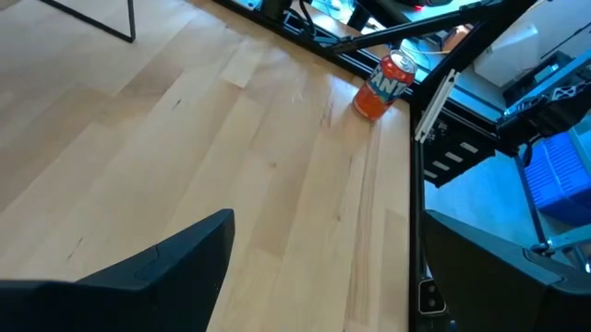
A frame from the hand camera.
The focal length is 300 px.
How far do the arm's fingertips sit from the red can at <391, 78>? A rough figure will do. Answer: Approximately 443 millimeters
